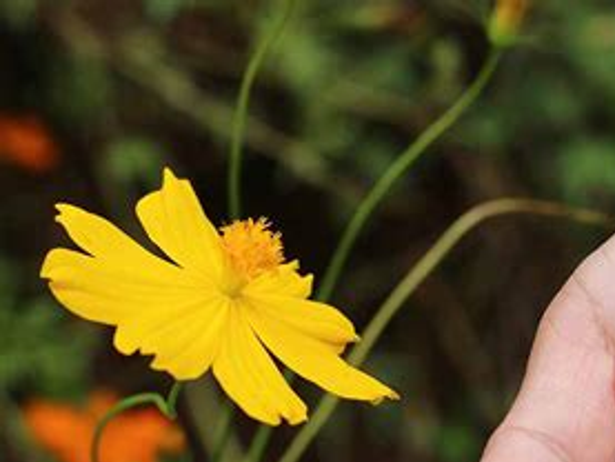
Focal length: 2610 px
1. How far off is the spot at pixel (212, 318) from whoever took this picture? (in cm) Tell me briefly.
I'd say 42.6 cm.
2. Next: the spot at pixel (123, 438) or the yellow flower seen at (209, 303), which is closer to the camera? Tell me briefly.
The yellow flower seen at (209, 303), I think.
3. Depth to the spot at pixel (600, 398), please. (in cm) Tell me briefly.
45.0 cm from the camera.
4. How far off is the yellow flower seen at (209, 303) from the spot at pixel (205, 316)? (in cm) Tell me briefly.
approx 0.4 cm
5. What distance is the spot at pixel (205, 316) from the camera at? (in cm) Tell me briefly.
Roughly 42.6 cm.
